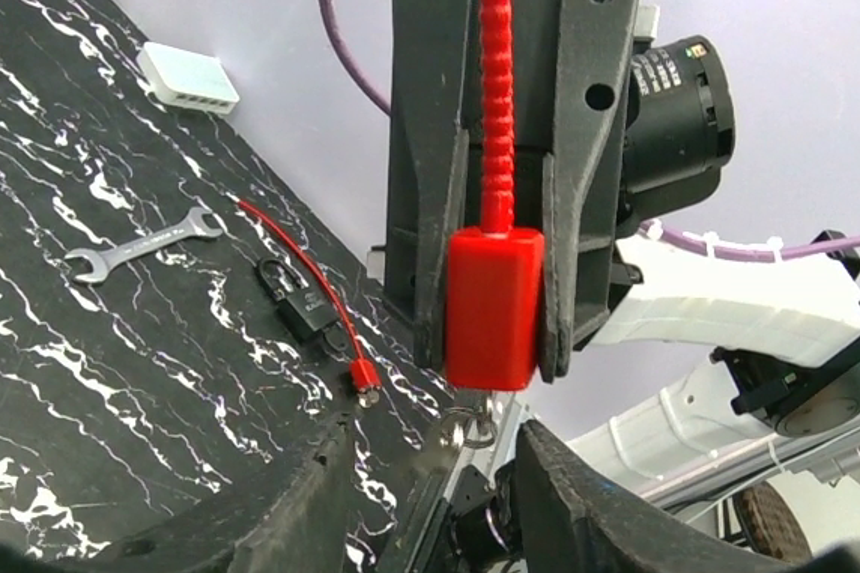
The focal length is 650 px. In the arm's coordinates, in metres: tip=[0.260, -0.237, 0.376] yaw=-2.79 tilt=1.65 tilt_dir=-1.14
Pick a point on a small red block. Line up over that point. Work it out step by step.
Small red block: at (495, 262)
Going straight down, the gripper lands at: (431, 429)
Gap right in the image ≈ -0.020 m (as if seen from straight overhead; perspective puts the point's pixel right of the landing spot)
Gap up in the image ≈ 0.007 m
Image right, in the arm's axes = (cos(yaw), sin(yaw)) = (cos(-2.79), sin(-2.79)) = (-0.939, -0.344)
Image up, in the arm's axes = (-sin(yaw), cos(yaw)) = (0.344, -0.939)
Move = gap right × image right + gap up × image up = -0.020 × (-0.939, -0.344) + 0.007 × (0.344, -0.939) = (0.021, 0.000) m
Target = tip + move = (0.260, -0.237) + (0.021, 0.000) = (0.281, -0.237) m
Distance to move = √(0.021² + 0.000²) = 0.021 m
Lined up before the move (within 0.02 m)? 0.021 ≥ 0.02, so no
